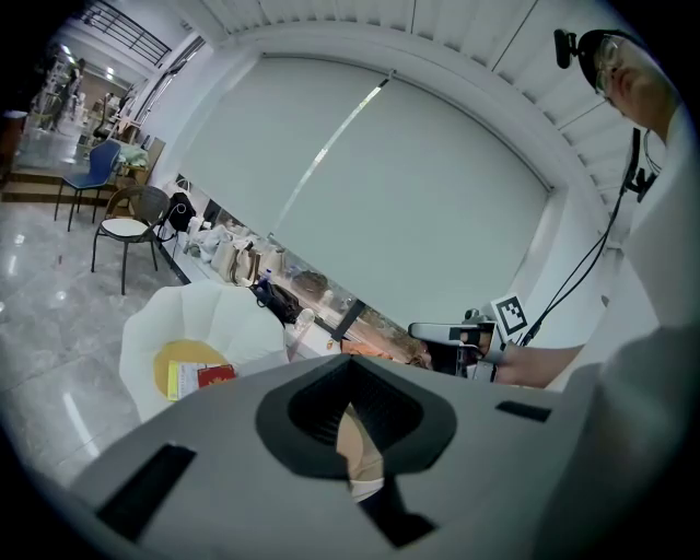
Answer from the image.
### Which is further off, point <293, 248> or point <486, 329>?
Point <293, 248>

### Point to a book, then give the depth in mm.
<218, 375>, 565 mm

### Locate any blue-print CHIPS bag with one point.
I can't find the blue-print CHIPS bag in this picture.

